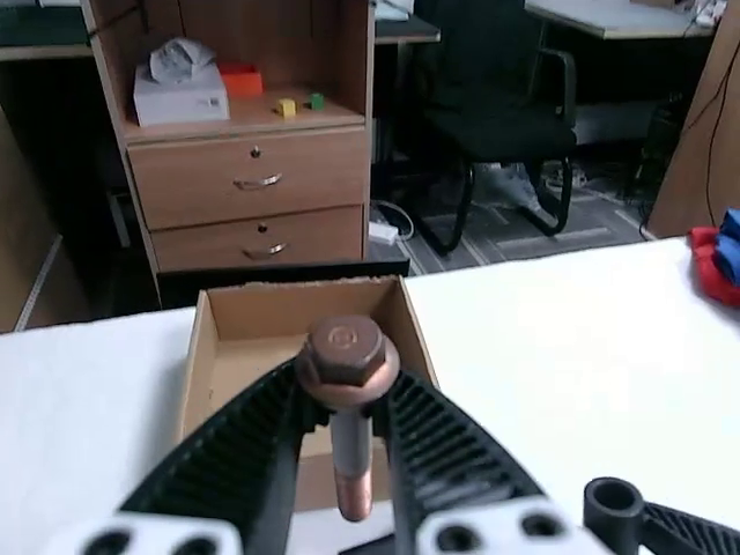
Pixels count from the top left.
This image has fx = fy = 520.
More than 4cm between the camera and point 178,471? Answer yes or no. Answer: Yes.
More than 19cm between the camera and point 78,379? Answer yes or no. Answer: Yes.
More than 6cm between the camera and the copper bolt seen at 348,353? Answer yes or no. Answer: Yes.
